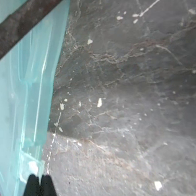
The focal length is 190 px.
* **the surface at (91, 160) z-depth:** 17.2 cm
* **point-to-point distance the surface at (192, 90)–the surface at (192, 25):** 3.5 cm
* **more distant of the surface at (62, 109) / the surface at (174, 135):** The surface at (62, 109)
